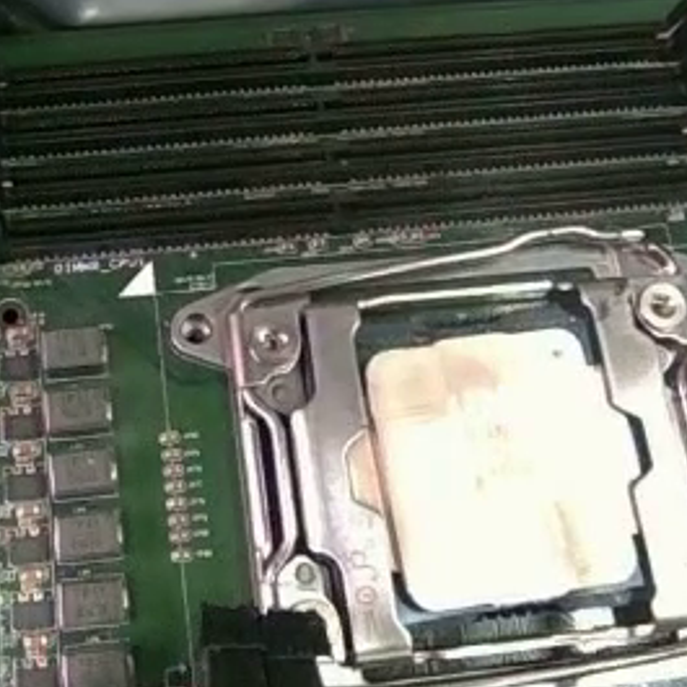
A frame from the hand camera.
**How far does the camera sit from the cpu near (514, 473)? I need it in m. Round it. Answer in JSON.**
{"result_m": 0.17}

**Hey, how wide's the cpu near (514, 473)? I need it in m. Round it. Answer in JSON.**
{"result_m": 0.04}

